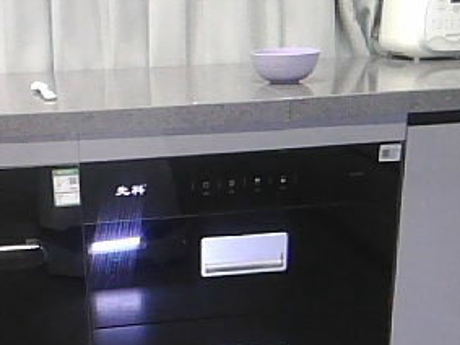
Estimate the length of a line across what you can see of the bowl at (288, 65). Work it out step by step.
Real span ≈ 11.2 cm
Endpoints: (254, 65), (314, 65)
Apparent span = 314 − 254 = 60 px
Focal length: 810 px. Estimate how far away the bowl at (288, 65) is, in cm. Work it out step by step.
Depth = focal length × real span ÷ apparent span = 810 × 11.2 ÷ 60 = 151.2 cm
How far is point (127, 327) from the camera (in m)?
1.510
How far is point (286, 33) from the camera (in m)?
2.002
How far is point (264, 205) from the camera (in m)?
1.466
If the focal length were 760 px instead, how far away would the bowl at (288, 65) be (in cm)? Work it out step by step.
Depth = focal length × real span ÷ apparent span = 760 × 11.2 ÷ 60 = 141.9 cm
